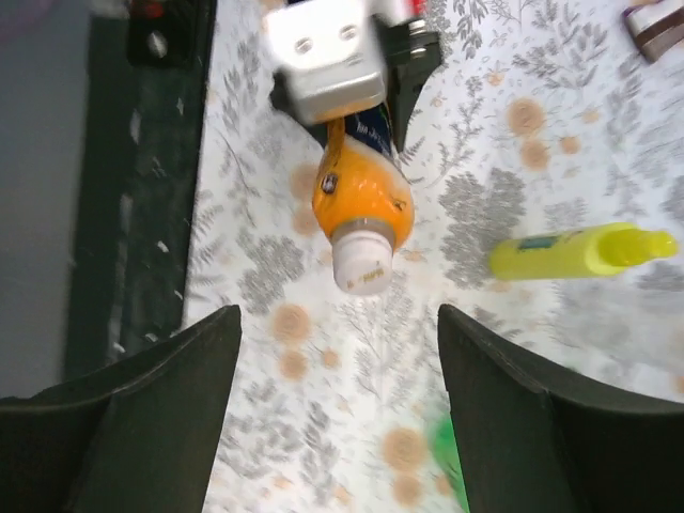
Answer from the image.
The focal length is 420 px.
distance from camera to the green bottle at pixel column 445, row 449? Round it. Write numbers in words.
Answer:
Forty centimetres
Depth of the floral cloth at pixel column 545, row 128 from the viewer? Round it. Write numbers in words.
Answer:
Forty-four centimetres
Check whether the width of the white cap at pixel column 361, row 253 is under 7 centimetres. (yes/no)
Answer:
Yes
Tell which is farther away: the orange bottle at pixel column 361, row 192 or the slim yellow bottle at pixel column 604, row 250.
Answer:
The slim yellow bottle
